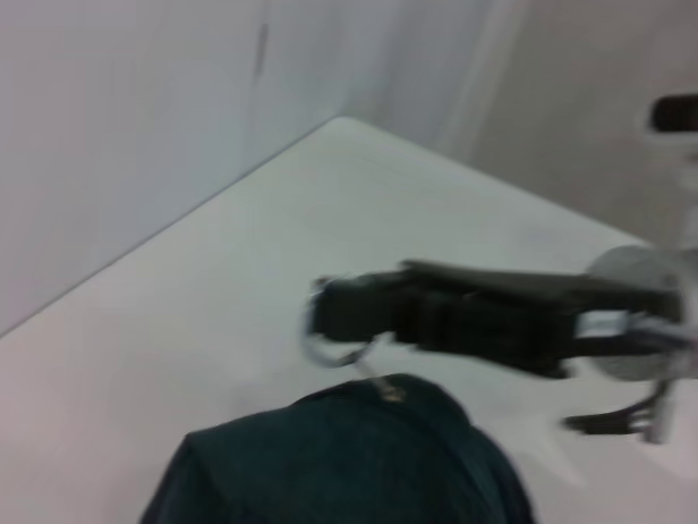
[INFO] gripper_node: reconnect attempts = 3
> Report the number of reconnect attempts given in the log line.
3 attempts
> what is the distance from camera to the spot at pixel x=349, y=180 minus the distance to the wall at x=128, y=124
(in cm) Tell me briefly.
by 23.7 cm
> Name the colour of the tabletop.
White
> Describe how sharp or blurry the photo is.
The photo is blurry and lacks fine detail.
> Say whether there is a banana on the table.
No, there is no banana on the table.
